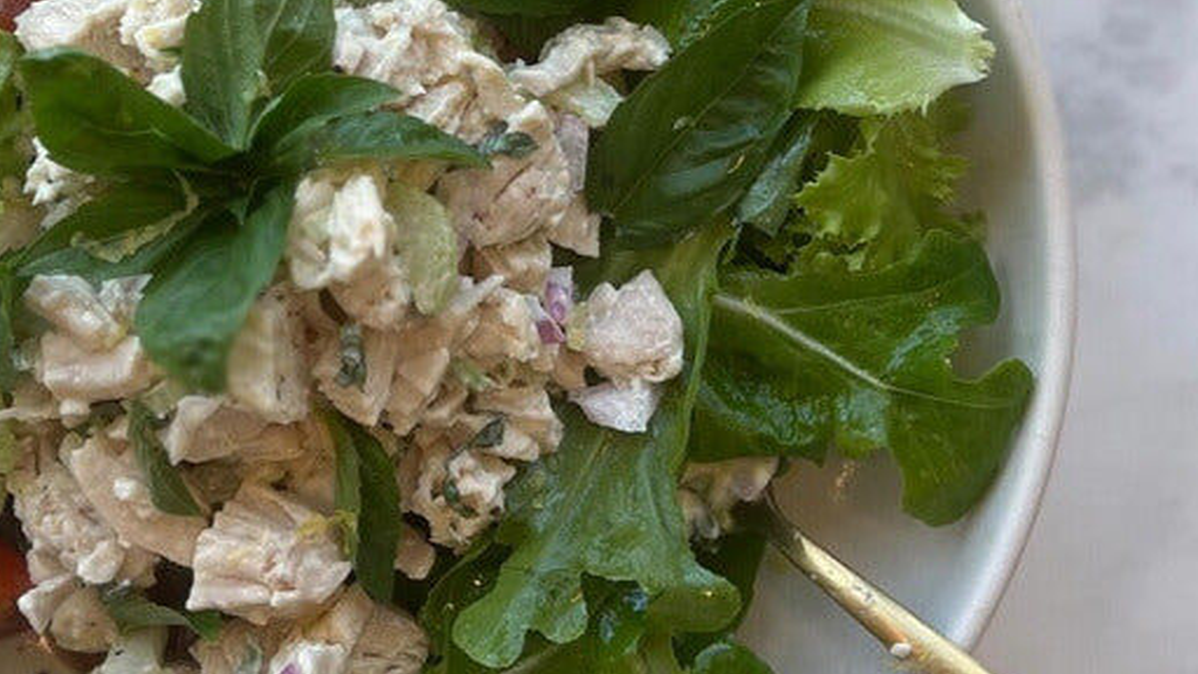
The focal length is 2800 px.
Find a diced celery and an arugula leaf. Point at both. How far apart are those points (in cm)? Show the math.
Diced celery: at (424, 246), depth ~ 40.7 cm
Arugula leaf: at (607, 511), depth ~ 42.9 cm
Difference across the image ~ 5.1 cm
Depth difference = 42.9 - 40.7 = 2.2 cm
Total distance = sqrt(difference across the image**2 + depth difference**2) = sqrt(5.1**2 + 2.2**2) = 5.6 cm
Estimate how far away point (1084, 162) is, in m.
0.485
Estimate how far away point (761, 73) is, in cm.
43.1
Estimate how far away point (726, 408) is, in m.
0.437
